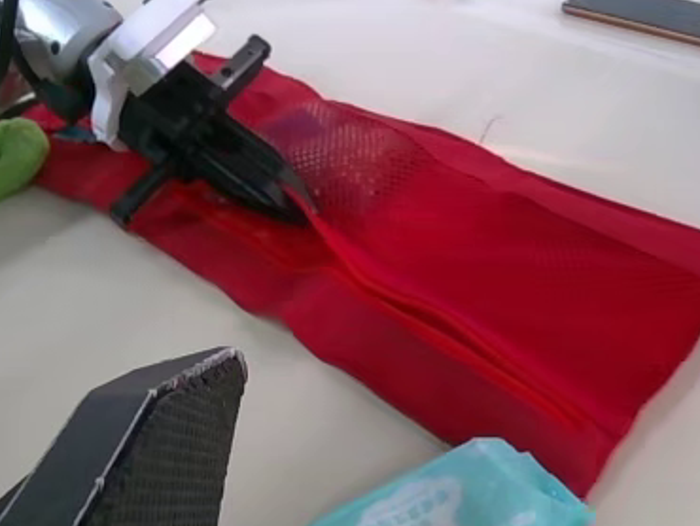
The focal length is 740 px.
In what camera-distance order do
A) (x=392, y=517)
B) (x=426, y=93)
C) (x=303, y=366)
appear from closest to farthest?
(x=392, y=517) → (x=303, y=366) → (x=426, y=93)

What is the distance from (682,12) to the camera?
0.588 m

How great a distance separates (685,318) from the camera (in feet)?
1.057

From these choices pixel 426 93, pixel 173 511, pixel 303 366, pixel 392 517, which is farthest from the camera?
pixel 426 93

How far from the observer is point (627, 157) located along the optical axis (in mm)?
433

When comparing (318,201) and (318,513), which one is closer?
(318,513)

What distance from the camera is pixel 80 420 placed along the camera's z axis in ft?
0.245

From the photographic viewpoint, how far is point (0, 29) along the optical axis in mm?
373

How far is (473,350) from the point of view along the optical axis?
0.316 meters

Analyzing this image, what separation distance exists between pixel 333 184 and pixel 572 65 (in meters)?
0.234

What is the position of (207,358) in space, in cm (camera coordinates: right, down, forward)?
(-1.8, 1.2, 9.5)

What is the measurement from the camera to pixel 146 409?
0.247 feet

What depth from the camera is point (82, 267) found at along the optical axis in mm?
397

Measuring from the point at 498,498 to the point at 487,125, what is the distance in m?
0.289

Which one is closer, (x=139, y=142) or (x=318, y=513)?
(x=318, y=513)

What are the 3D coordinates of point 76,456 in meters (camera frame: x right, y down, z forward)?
(-0.025, 0.018, 0.069)

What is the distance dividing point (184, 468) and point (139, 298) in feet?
1.002

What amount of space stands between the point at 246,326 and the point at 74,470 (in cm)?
28.5

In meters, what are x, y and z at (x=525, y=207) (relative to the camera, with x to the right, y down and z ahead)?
(0.094, -0.030, 0.393)

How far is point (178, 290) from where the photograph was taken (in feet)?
1.230

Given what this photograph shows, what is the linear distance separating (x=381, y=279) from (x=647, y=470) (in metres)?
0.150

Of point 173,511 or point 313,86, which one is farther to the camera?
point 313,86

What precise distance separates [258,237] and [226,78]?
3.35 inches
